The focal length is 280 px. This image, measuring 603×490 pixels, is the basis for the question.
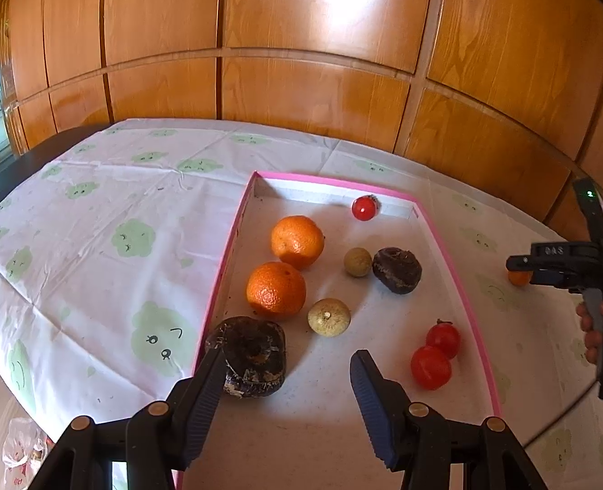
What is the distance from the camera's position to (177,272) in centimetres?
21.0

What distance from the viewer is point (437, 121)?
433 mm

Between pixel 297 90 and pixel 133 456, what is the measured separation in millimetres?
555

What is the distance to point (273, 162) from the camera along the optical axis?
37.3cm

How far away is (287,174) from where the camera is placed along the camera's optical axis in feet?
0.948

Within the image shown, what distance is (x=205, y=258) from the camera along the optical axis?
0.225 m

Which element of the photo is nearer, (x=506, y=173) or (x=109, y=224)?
(x=109, y=224)

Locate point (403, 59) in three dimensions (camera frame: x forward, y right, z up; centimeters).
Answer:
(38.1, 17.9, 32.9)

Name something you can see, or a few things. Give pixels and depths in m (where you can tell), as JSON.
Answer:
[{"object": "pink-rimmed tray", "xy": [379, 327], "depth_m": 0.193}, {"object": "plastic bag", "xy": [25, 457]}, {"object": "orange", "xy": [520, 277], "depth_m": 0.261}]

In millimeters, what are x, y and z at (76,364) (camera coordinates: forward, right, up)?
(133, -158, -78)

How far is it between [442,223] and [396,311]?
0.184 m

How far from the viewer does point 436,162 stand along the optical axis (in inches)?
18.96

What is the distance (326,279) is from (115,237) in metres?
0.211

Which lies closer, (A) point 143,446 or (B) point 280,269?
(A) point 143,446

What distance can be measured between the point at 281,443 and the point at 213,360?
0.244 feet

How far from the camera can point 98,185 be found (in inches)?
12.29

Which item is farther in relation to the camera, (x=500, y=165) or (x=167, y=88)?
(x=167, y=88)

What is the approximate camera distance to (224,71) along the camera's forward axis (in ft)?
1.558
